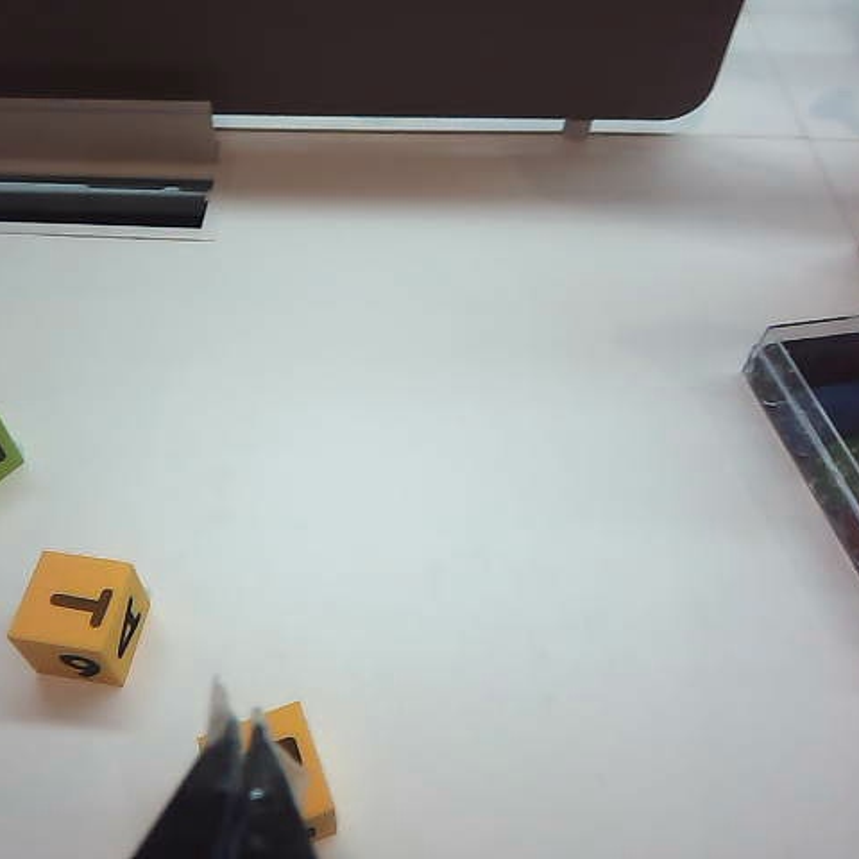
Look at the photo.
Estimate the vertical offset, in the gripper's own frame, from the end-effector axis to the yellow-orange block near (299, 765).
24.2 centimetres down
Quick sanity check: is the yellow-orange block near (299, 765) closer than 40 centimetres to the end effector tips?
yep
